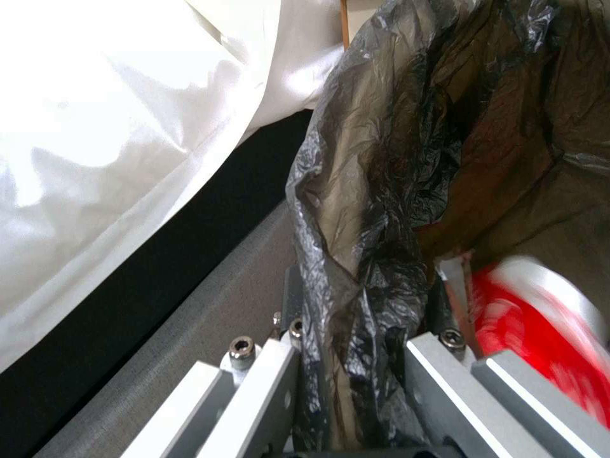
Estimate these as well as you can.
Tell me the distance between the camera and pixel (250, 65). I need it in millimetres.
Answer:
401 mm.
Distance of pixel (152, 163) from the lens? I need it in millimetres.
Answer:
345 mm.
How far from the camera would you say pixel (53, 327) is? I need it in millimetres.
Answer:
315 mm.
